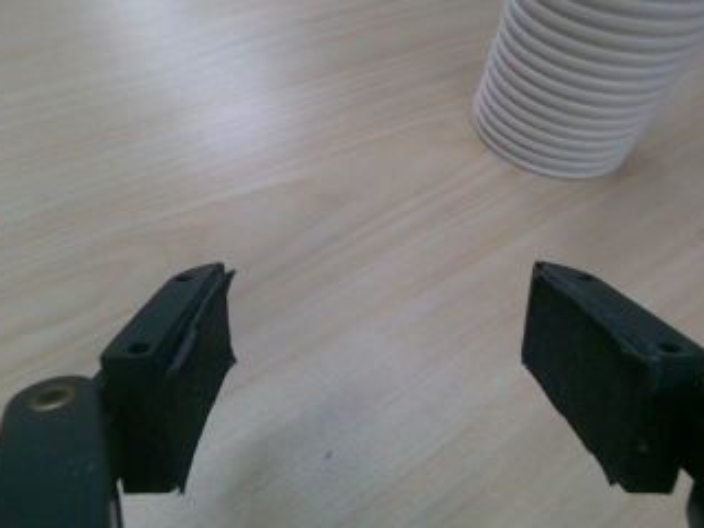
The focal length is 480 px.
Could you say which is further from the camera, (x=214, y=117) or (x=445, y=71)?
(x=445, y=71)

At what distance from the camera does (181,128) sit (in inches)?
8.23

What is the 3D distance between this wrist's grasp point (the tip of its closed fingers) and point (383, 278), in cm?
5.7

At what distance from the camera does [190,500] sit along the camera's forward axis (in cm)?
12.1

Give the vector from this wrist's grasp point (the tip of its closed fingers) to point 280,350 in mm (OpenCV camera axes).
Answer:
(-27, 20, 35)

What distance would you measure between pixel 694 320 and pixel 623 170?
79 millimetres

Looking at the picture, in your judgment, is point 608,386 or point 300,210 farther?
point 300,210

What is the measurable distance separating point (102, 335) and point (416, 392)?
9.9cm

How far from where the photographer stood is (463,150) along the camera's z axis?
0.219 m

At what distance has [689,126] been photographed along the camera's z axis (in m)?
0.249

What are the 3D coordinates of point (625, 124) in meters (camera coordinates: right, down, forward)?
(0.108, -0.055, 0.192)

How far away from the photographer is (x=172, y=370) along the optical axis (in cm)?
6.9

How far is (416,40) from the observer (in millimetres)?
276

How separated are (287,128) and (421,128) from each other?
6.3 cm

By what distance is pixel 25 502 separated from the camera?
0.047 metres

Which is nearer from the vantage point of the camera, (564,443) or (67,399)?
(67,399)

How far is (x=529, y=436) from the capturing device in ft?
0.463

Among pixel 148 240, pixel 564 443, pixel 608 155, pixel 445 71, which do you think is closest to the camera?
pixel 564 443

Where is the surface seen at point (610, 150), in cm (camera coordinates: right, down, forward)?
(10.8, -4.7, 20.3)

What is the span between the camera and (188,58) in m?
0.243

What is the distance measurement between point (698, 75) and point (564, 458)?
0.257m

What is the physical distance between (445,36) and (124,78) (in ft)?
0.592

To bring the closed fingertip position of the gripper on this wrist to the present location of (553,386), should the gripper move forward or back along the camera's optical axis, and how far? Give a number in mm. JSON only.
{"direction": "back", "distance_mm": 21}

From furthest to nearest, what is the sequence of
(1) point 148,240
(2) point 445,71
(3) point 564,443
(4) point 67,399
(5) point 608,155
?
(2) point 445,71, (5) point 608,155, (1) point 148,240, (3) point 564,443, (4) point 67,399

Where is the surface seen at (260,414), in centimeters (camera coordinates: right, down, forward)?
(-2.6, 4.3, 13.6)

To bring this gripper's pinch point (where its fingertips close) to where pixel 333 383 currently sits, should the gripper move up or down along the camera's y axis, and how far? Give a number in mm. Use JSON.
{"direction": "down", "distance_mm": 29}

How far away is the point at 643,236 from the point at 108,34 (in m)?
0.278
